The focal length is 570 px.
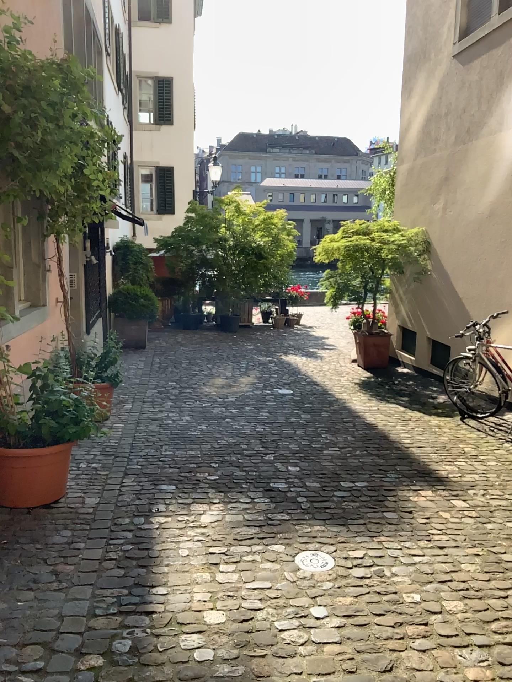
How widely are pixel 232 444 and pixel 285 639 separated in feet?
8.10

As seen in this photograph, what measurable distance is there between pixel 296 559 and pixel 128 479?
1.44 meters

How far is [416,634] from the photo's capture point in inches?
87.0

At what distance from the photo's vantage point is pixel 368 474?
4.03 m

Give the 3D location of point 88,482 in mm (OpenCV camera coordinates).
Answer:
(-1090, 924, 3682)

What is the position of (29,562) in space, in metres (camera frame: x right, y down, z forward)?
(-1.06, 1.04, 2.67)

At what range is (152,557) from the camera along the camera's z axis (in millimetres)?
2732

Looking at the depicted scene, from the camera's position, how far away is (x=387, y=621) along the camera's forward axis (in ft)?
7.52

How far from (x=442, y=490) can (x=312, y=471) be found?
0.88 m

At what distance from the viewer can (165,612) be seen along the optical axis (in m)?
2.28

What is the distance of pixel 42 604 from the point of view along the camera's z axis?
2326mm

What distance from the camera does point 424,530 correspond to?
3.13 m

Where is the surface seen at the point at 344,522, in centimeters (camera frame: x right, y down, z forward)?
(49, 103, 320)

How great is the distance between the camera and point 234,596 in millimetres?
2406

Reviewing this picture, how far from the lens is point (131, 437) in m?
4.68

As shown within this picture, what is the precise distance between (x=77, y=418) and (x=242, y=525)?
120 cm
